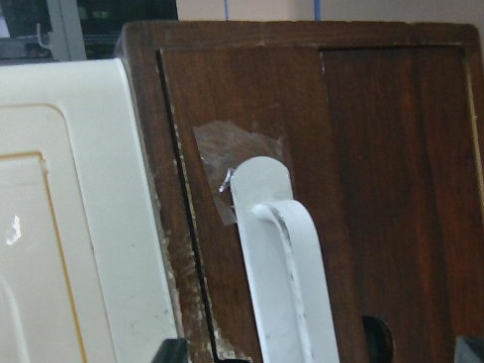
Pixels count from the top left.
**Question:** Measure how far the white bar handle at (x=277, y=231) is from the gripper's fingertips. Give it in millimetres.
**Answer:** 59mm.

